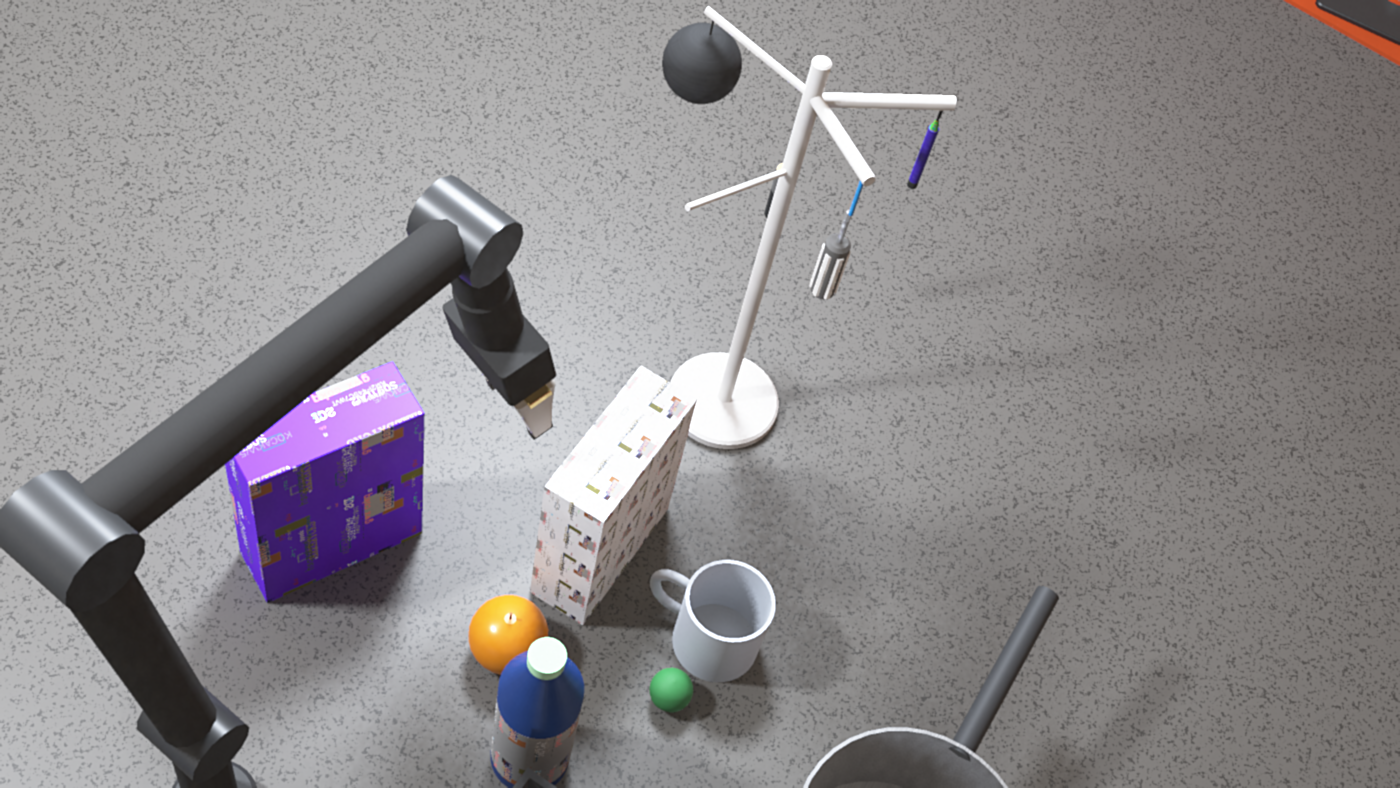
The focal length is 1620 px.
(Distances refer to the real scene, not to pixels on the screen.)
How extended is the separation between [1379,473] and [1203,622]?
307 mm

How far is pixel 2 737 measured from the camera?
1.377 metres

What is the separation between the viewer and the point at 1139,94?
6.694ft

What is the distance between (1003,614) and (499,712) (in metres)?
0.534

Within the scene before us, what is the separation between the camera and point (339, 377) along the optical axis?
1628 mm

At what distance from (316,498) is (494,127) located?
2.013 feet

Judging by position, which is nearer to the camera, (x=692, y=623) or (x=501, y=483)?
(x=692, y=623)

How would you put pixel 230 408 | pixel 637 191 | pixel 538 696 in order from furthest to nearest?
pixel 637 191 → pixel 538 696 → pixel 230 408

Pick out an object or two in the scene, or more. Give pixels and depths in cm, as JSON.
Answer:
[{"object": "mug", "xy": [722, 612], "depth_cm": 154.1}]

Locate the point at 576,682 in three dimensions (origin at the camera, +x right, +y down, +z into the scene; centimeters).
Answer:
(-10.0, 23.3, 131.0)

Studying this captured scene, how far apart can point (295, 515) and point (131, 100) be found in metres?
0.650

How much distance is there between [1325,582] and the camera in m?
1.670

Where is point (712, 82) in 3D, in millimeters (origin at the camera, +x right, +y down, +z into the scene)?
(10, -254, 1326)

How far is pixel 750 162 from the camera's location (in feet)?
6.154

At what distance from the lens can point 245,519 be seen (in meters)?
1.397

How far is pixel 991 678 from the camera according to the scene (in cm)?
141.0

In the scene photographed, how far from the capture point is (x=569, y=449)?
5.321 feet

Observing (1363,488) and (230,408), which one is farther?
(1363,488)
